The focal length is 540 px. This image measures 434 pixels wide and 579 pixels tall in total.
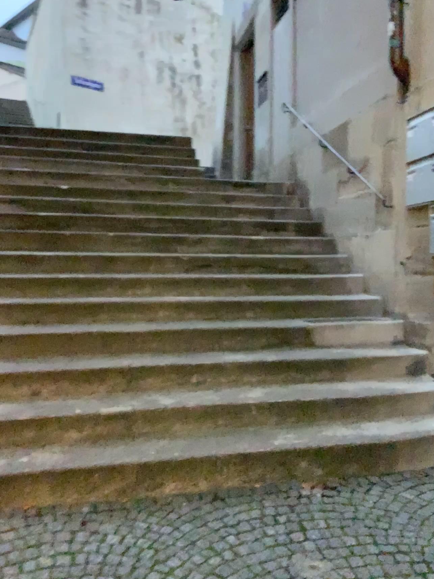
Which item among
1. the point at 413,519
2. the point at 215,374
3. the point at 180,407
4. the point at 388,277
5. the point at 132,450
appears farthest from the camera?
the point at 388,277

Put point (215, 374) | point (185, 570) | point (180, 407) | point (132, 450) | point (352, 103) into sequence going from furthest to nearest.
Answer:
point (352, 103) → point (215, 374) → point (180, 407) → point (132, 450) → point (185, 570)

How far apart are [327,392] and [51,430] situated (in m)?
1.54

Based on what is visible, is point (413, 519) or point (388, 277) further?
point (388, 277)

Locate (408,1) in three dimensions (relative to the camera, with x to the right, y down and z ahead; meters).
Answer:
(1.31, -1.97, 3.73)

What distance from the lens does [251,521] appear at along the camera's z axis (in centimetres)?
233

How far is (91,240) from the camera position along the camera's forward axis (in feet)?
14.6

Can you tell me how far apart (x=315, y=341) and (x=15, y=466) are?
6.66 ft

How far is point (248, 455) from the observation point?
9.09 feet

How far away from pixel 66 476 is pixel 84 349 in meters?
0.88

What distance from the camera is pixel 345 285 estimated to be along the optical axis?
14.4 ft

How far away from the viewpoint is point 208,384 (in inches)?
124

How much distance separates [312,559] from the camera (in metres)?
2.08

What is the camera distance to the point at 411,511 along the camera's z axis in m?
2.44

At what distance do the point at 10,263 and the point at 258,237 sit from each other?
2120 mm

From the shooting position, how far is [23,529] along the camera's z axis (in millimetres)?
2207

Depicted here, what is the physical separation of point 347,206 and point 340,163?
475 mm

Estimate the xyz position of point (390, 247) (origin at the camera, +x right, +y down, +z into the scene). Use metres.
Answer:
(1.26, -0.30, 3.94)

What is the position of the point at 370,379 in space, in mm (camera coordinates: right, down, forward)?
(949, 556, 3378)

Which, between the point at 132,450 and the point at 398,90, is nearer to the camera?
the point at 132,450

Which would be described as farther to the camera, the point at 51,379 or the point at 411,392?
the point at 411,392

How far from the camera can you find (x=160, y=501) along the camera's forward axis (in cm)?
246

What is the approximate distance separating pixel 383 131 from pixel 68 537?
3.54 m
